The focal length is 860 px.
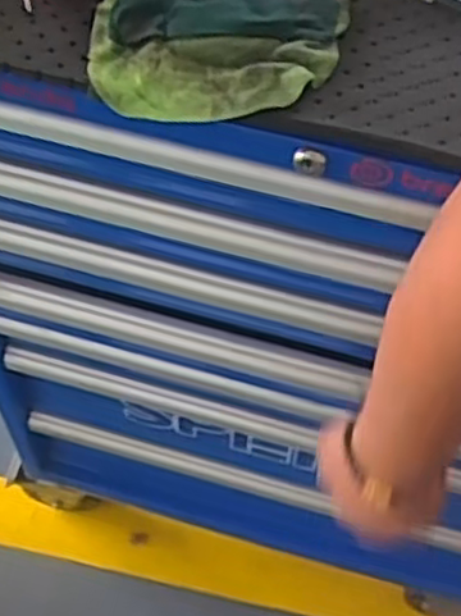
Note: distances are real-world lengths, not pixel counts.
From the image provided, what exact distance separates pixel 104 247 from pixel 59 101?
6.88 inches

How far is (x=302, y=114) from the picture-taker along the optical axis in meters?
0.514

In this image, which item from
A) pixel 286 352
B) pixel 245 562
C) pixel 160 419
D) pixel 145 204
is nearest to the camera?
pixel 145 204

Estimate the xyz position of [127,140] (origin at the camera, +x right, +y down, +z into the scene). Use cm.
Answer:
(-7.0, -11.4, 58.0)

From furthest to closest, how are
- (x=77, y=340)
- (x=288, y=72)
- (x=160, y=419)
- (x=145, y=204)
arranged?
(x=160, y=419)
(x=77, y=340)
(x=145, y=204)
(x=288, y=72)

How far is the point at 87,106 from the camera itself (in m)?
0.557

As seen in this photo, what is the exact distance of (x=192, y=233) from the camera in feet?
2.158

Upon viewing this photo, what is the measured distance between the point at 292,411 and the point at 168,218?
0.918ft

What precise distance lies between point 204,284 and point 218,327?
0.065 meters

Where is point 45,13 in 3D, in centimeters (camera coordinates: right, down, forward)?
(-12.5, -20.0, 57.4)

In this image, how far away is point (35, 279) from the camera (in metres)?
0.783

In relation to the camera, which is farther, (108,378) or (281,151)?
(108,378)

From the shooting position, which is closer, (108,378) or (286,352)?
(286,352)

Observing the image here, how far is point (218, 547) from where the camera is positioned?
130.3cm

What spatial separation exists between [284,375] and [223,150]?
271 mm

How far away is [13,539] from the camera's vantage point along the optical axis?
4.349ft

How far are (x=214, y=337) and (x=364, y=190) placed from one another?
25.9 cm

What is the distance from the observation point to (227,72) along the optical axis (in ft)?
1.733

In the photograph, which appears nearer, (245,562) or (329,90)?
(329,90)

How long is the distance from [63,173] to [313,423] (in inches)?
14.51

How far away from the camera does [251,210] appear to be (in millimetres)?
631

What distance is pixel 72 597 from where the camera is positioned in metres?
1.284

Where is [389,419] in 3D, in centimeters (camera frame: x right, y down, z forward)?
(9.4, 6.5, 51.2)
